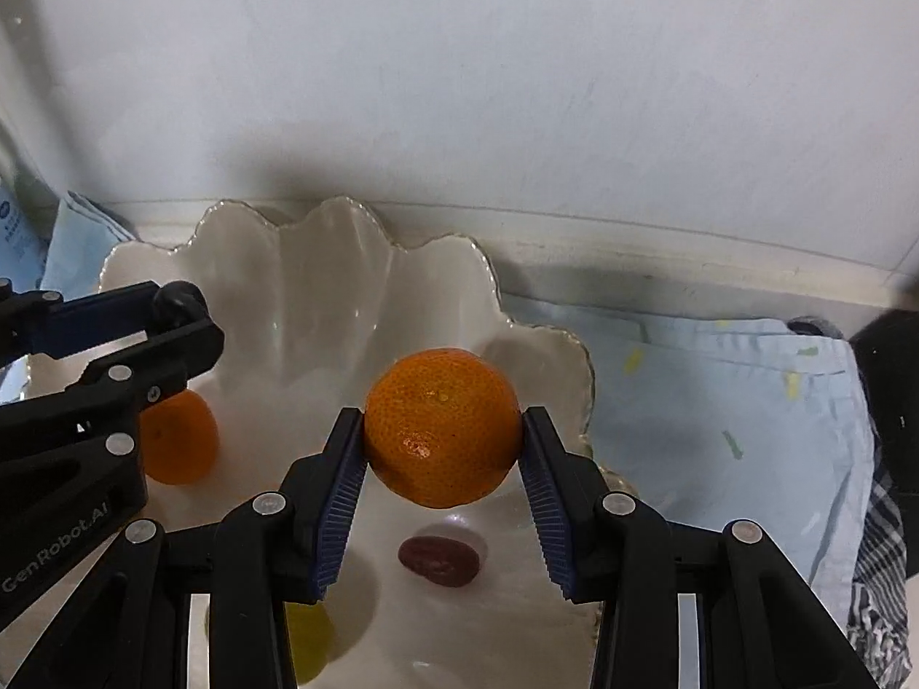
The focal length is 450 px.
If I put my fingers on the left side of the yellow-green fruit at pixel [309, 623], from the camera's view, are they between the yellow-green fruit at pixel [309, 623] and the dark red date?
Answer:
no
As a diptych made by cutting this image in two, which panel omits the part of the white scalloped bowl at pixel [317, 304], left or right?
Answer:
right
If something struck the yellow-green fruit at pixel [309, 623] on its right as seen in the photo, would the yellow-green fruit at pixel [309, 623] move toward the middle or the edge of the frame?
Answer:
the edge
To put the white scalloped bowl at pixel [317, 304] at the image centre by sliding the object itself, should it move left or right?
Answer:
right
